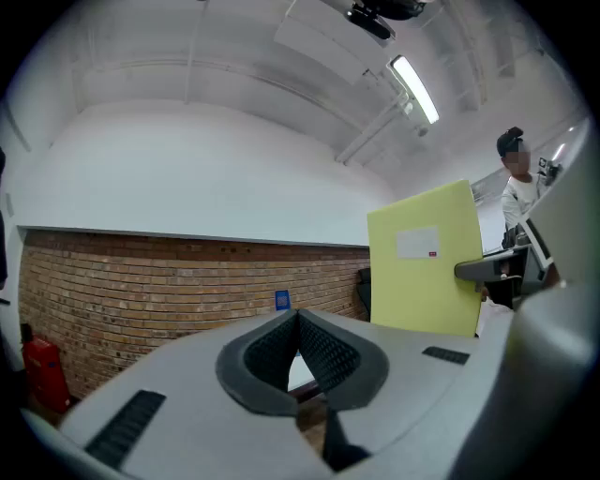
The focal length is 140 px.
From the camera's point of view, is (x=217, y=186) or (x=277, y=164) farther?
(x=277, y=164)

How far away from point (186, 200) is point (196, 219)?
17.0 centimetres

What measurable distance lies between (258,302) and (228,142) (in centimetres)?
142.7

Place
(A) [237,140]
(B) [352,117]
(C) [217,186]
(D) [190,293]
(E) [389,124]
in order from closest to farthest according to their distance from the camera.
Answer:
(D) [190,293], (C) [217,186], (A) [237,140], (E) [389,124], (B) [352,117]

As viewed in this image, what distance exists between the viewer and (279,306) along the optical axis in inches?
31.69

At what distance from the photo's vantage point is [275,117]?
4.907 feet

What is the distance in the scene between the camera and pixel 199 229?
0.799 metres

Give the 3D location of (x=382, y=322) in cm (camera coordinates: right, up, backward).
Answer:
(15.9, -15.3, -22.0)

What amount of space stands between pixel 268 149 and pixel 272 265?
1.187 metres

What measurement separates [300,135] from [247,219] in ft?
5.132

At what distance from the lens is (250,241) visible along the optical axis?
1.004m

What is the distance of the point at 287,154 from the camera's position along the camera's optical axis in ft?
4.733

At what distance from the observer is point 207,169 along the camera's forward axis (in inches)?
36.61

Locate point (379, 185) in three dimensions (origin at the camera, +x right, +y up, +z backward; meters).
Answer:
(1.679, 1.152, -2.582)

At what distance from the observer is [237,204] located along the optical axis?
0.983 meters

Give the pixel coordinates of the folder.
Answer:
(427,259)

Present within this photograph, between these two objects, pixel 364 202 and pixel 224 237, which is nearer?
pixel 224 237

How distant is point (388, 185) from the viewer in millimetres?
2967
